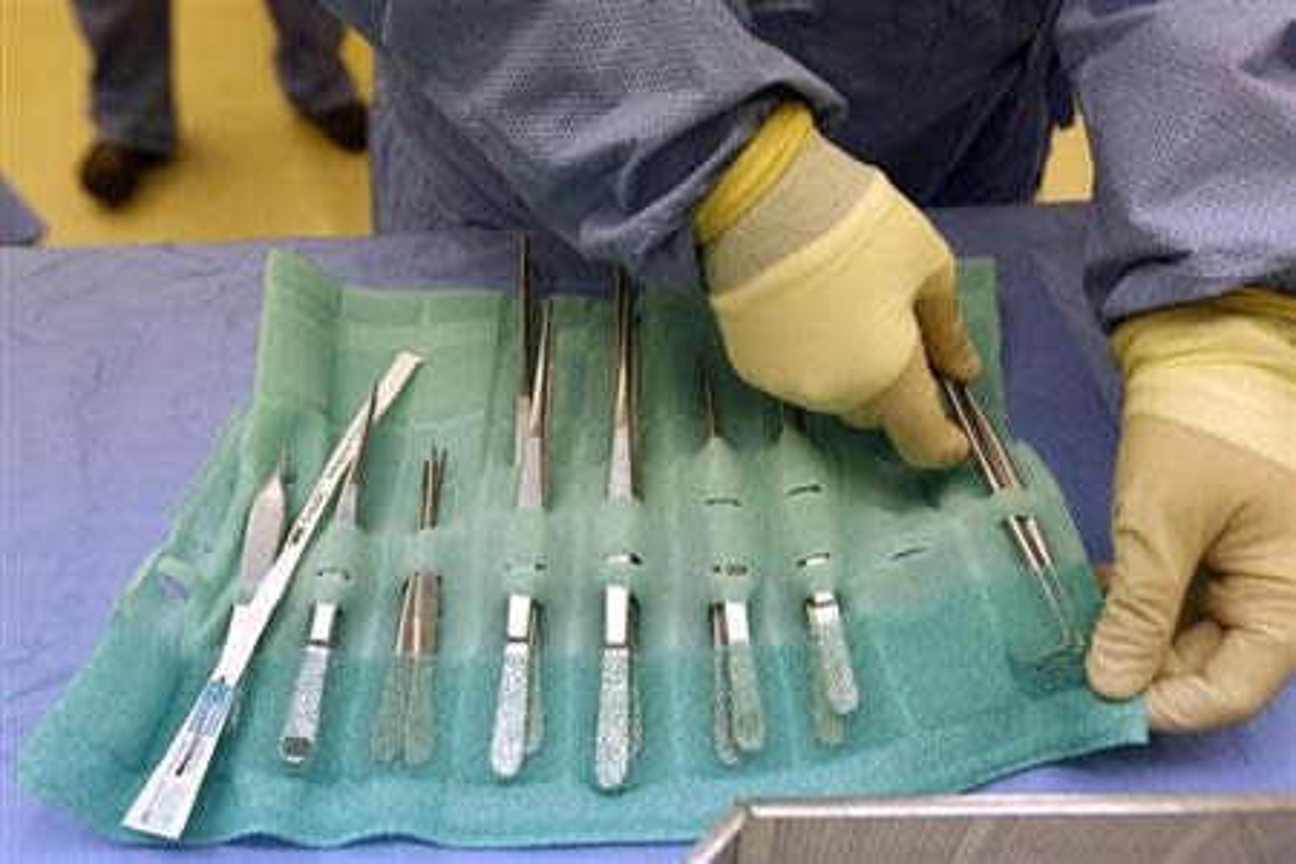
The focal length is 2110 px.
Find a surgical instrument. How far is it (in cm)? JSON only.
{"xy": [519, 603], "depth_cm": 82.6}
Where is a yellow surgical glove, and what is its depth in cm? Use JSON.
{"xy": [833, 289], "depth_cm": 82.1}
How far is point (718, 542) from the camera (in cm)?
84.2
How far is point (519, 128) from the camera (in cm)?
82.5
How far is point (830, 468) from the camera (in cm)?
88.7
